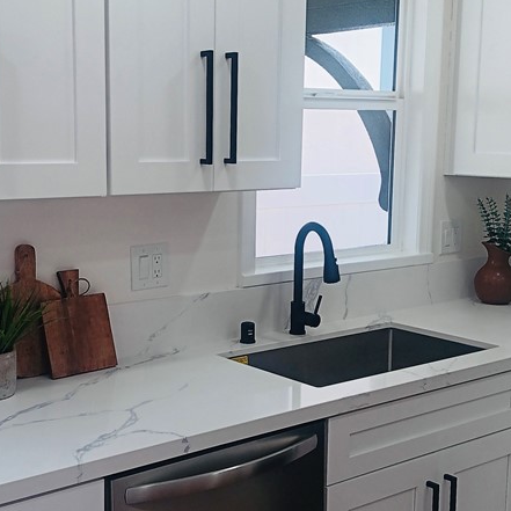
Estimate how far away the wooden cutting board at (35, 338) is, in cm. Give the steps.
Endpoints: (32, 245), (39, 377)
True size: about 33.9 cm
Apparent size = sqrt((39 - 32)^2 + (377 - 245)^2) = 132 px
Focal length: about 890 px
Depth = focal length * true size / apparent size = 890 * 33.9 / 132 = 228.6 cm
